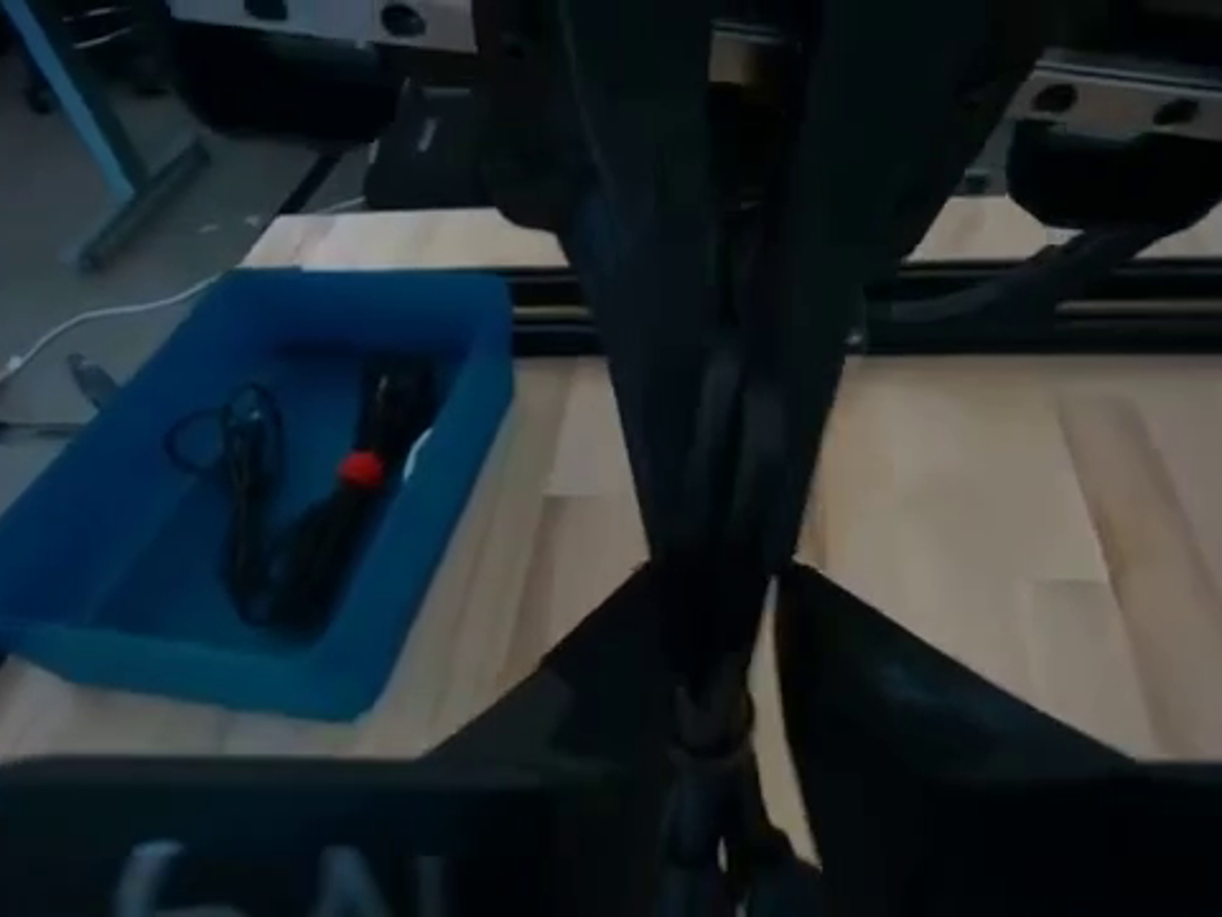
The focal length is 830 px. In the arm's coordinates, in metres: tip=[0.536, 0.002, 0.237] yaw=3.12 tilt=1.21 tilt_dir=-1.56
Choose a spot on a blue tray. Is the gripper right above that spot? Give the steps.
Blue tray: at (85, 587)
Where the gripper would land: (741, 610)
Error right in the picture ≈ -0.320 m
Error up in the picture ≈ 0.201 m
Picture right, in the arm's axes = (cos(yaw), sin(yaw)) = (cos(3.12), sin(3.12)) = (-1.000, 0.022)
Picture up, in the arm's axes = (-sin(yaw), cos(yaw)) = (-0.022, -1.000)
Move = error right × picture right + error up × picture up = -0.320 × (-1.000, 0.022) + 0.201 × (-0.022, -1.000) = (0.316, -0.208) m
Target = tip + move = (0.536, 0.002) + (0.316, -0.208) = (0.852, -0.206) m
Length of the move = √(0.316² + (-0.208)²) = 0.378 m
Lined up (within 0.02 m)? 0.378 ≥ 0.02, so no
